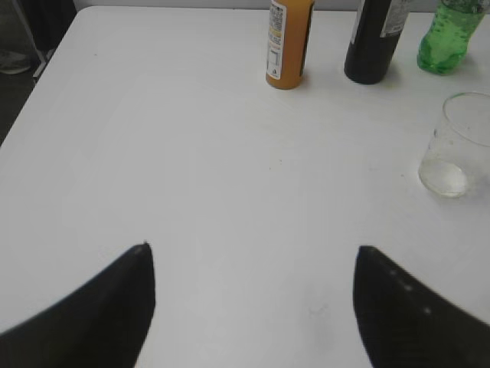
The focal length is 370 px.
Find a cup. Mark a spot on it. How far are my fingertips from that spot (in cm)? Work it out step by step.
Where the fingertips would meet: pixel (254, 275), depth: about 12.0 cm
Cup: pixel (455, 166), depth: about 35.3 cm
Ahead = object depth - fingertip depth = 35.3 - 12.0 = 23.3 cm
Right of the fingertips: about 19.1 cm
Down from the fingertips: about -3.9 cm
Straight-line distance = sqrt(ahead^2 + right^2 + down^2) = sqrt(23.3^2 + 19.1^2 + (-3.9)^2) = 30.4 cm
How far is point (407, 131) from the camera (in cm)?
44.0
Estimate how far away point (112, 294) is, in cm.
8.9
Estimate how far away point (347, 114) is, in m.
0.46
